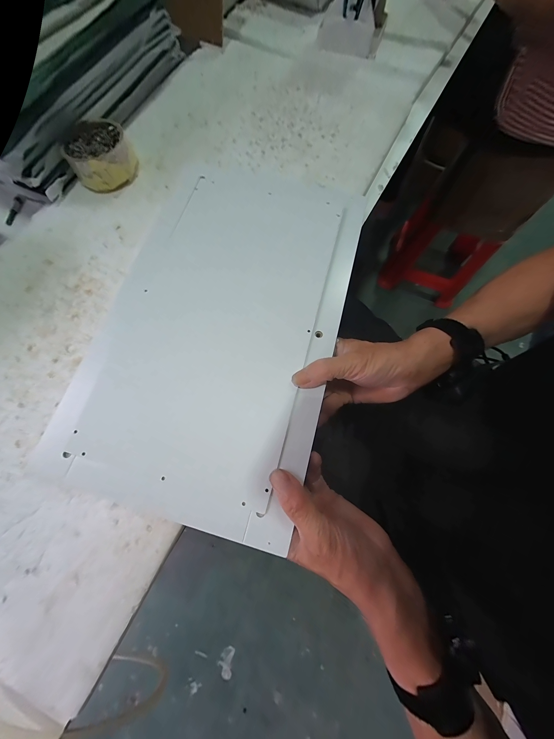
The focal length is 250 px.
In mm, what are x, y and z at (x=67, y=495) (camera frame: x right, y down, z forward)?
(-201, 121, 235)

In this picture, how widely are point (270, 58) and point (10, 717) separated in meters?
0.886

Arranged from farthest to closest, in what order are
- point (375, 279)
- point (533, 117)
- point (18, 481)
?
point (375, 279) → point (533, 117) → point (18, 481)

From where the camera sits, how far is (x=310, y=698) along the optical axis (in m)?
0.840

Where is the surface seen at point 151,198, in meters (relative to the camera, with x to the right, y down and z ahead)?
(-0.177, -0.241, 0.346)

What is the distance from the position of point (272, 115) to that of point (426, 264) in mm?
1357

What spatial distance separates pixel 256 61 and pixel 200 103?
13.4 centimetres

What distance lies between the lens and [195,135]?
38.6 centimetres

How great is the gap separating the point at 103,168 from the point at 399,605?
1.887 feet

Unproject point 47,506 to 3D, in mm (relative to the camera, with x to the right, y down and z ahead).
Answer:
(-219, 131, 235)

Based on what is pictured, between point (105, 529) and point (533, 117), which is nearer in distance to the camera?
point (105, 529)

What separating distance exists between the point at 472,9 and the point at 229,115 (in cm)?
61.4

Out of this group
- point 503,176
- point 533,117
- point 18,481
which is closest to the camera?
point 18,481

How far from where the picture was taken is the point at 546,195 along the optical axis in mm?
731

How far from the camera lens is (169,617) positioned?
89.9 cm

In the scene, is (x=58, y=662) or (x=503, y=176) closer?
(x=58, y=662)

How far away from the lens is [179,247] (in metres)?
0.321

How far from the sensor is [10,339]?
11.17 inches

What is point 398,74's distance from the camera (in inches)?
17.17

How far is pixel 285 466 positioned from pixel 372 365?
5.00 inches

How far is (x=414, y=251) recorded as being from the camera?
147.0cm

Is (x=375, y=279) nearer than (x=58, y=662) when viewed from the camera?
No

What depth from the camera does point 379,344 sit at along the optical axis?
261mm
